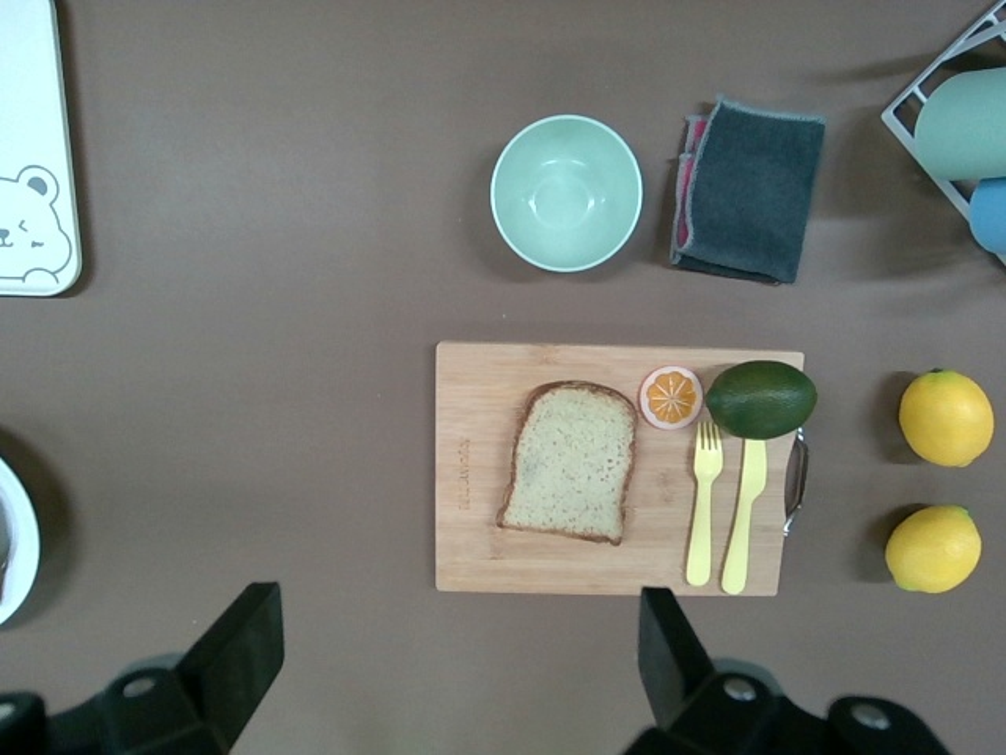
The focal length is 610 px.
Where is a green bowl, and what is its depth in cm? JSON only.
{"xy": [568, 181], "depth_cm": 51.4}
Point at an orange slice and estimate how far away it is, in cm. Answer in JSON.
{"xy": [671, 389], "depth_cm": 54.3}
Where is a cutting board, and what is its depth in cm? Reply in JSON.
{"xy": [488, 381], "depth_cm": 54.5}
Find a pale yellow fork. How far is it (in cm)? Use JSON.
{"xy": [708, 439], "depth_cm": 54.9}
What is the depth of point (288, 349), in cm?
55.4
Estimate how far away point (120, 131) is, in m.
0.523
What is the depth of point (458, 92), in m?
0.517
